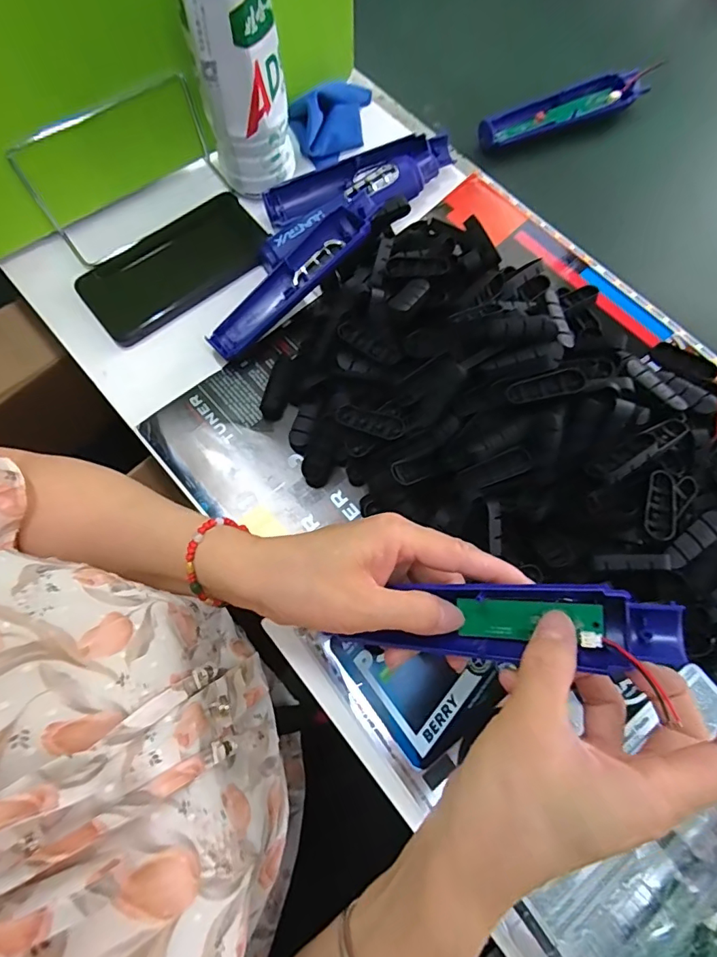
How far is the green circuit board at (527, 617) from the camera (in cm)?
24.2
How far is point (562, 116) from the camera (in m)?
0.462
